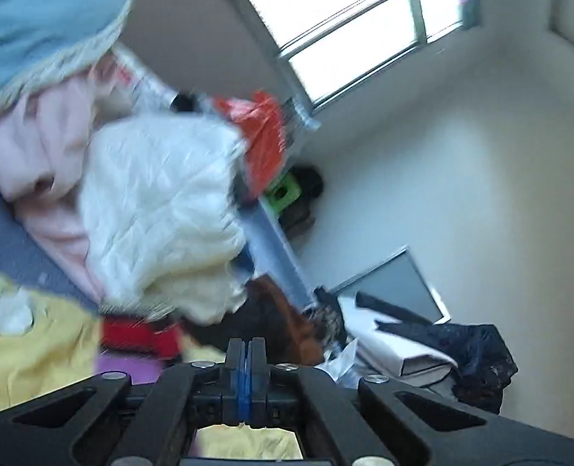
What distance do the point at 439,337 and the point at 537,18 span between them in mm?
2276

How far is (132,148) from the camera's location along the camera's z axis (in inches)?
18.95

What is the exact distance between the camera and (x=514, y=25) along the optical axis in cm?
248.4

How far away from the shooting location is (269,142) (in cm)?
141.0

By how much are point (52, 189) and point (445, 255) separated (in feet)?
8.523

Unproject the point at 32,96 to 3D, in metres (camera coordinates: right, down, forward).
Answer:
(-0.264, -0.148, 0.356)

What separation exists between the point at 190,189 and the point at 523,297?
2.524m

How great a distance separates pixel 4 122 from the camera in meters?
0.338

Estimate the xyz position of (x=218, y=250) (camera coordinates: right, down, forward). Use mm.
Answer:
(-79, 20, 472)

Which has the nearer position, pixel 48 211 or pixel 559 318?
pixel 48 211

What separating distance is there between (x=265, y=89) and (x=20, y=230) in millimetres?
2035

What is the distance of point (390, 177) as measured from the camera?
2.938m

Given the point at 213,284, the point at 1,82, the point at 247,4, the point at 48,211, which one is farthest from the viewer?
the point at 247,4

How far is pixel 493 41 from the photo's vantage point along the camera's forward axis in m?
2.692

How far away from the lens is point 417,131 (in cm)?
295.6

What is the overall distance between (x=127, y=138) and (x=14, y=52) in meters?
0.191

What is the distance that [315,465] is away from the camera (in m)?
0.060

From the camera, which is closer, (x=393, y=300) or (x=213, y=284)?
(x=213, y=284)

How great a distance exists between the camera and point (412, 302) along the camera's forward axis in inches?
100.84

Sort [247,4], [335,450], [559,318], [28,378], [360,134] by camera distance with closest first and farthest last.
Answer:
[335,450] → [28,378] → [247,4] → [559,318] → [360,134]

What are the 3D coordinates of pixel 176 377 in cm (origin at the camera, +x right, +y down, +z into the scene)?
(-2.7, 3.5, 9.4)

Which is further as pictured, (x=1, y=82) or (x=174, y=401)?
(x=1, y=82)

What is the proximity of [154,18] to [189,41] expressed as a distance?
223 millimetres
